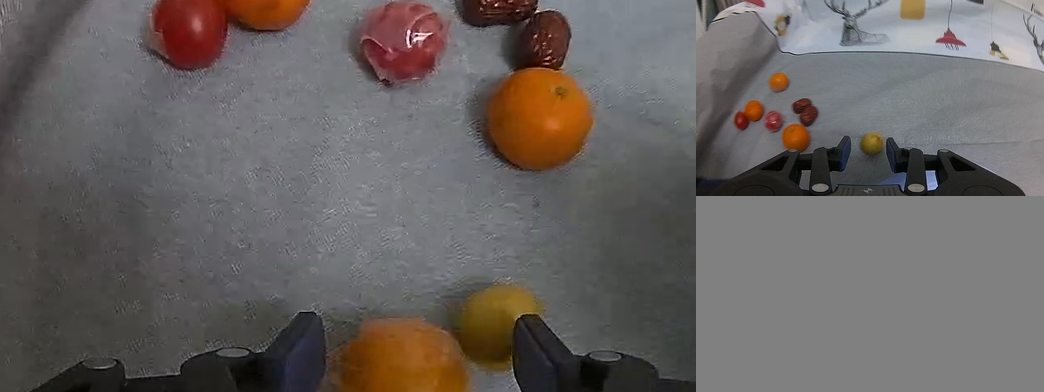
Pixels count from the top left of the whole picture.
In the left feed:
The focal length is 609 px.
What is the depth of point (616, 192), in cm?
24.2
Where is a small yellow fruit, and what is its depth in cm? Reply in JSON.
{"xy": [491, 322], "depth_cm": 18.4}
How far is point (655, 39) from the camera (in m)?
0.285
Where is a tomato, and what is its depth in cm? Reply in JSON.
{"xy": [188, 28], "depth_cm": 21.7}
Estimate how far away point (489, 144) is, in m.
0.240
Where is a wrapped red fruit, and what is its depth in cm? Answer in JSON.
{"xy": [405, 40], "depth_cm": 22.5}
